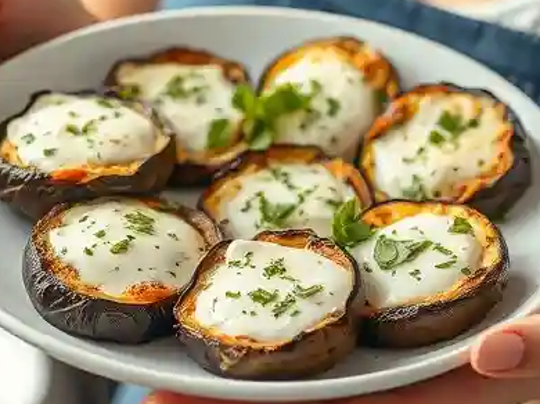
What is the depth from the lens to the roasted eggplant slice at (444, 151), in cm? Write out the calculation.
Opposite edges: (359, 153), (529, 153)
True size parallel to the image plane ~ 10.5 cm
Size in pixels = 529 - 359 = 170 px
Focal length ~ 1320 px
Distance from the camera = focal length * true size / size in pixels = 1320 * 10.5 / 170 = 81.5 cm
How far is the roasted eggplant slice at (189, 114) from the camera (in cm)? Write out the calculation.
Opposite edges: (106, 82), (249, 82)
True size parallel to the image plane ~ 9.4 cm
Size in pixels = 249 - 106 = 143 px
Distance from the camera = focal length * true size / size in pixels = 1320 * 9.4 / 143 = 86.8 cm
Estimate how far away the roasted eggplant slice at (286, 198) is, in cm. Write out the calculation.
Opposite edges: (201, 201), (371, 198)
True size parallel to the image plane ~ 10.3 cm
Size in pixels = sqrt((371 - 201)**2 + (201 - 198)**2) = 170 px
Distance from the camera = focal length * true size / size in pixels = 1320 * 10.3 / 170 = 80.0 cm
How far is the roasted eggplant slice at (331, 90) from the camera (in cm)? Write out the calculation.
Opposite edges: (258, 89), (399, 89)
True size parallel to the image plane ~ 9.1 cm
Size in pixels = 399 - 258 = 141 px
Distance from the camera = focal length * true size / size in pixels = 1320 * 9.1 / 141 = 85.2 cm
